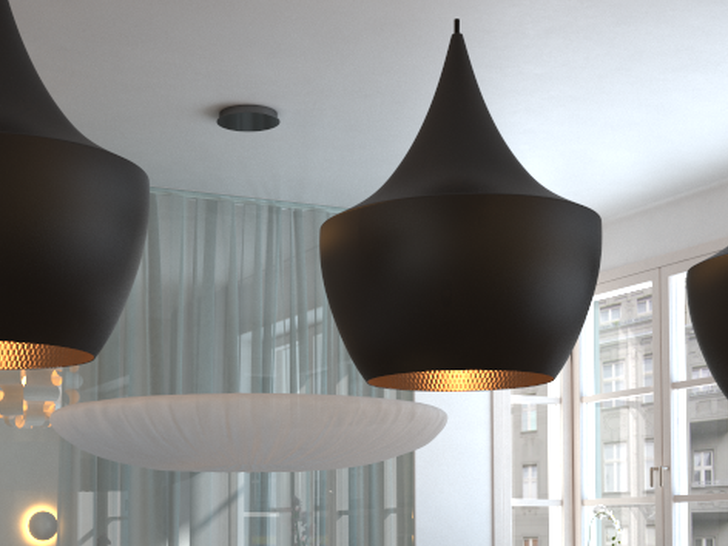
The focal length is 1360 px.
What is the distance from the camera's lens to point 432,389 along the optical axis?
2.15 m

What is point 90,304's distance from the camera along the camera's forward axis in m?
1.63

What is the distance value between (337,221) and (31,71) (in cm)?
47

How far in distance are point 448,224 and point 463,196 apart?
0.14 ft

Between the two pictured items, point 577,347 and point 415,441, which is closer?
point 415,441

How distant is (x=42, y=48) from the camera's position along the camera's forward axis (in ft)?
15.0

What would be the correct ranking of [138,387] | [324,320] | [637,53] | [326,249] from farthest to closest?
[324,320]
[138,387]
[637,53]
[326,249]

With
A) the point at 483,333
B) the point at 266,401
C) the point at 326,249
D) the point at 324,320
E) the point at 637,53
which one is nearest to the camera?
the point at 483,333

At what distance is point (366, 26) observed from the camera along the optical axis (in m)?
4.46

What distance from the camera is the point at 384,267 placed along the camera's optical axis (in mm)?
1886

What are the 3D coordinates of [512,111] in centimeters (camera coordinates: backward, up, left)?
(-534, 59, -55)

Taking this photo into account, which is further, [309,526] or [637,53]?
[309,526]

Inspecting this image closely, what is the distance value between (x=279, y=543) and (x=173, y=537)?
532 millimetres

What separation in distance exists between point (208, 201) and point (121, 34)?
199 centimetres

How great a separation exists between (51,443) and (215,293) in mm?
1051

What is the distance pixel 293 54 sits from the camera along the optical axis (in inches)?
184

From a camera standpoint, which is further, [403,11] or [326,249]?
[403,11]

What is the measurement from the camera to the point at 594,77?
4991 mm

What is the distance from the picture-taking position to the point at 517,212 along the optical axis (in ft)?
6.12

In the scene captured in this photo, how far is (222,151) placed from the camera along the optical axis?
577 cm

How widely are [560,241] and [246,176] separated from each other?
4.35 m

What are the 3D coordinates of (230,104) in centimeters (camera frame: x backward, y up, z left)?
(-517, 62, 50)

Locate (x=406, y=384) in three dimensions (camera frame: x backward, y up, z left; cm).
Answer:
(-214, -17, -7)
